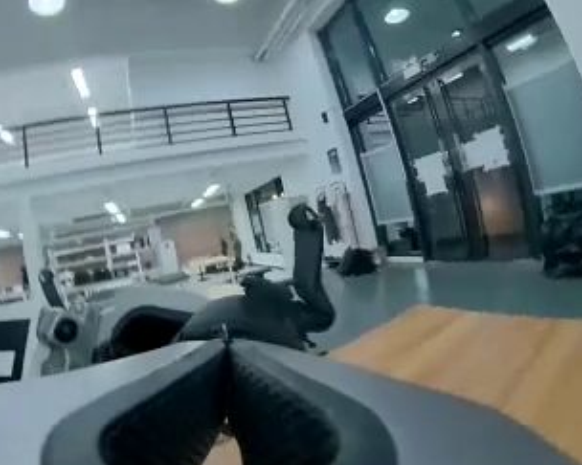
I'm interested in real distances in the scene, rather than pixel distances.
The segment joining the spot at (335, 0) and the spot at (349, 20) has a length of 0.38 m.
Relative to the spot at (414, 66), the spot at (115, 261) is further back by 0.88 m.
In camera coordinates, the spot at (2, 161) has a depth of 3.14 m.
